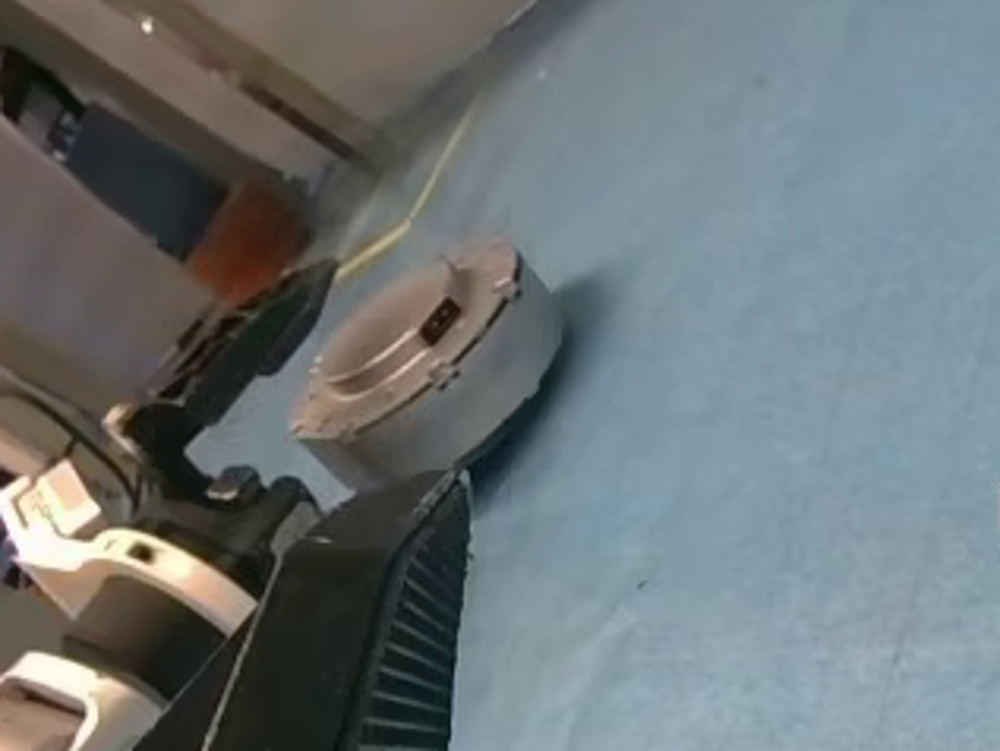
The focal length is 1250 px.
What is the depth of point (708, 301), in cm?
39.1
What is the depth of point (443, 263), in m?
0.461
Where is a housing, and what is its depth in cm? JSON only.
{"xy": [427, 358], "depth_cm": 42.4}
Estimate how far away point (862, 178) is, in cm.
35.3
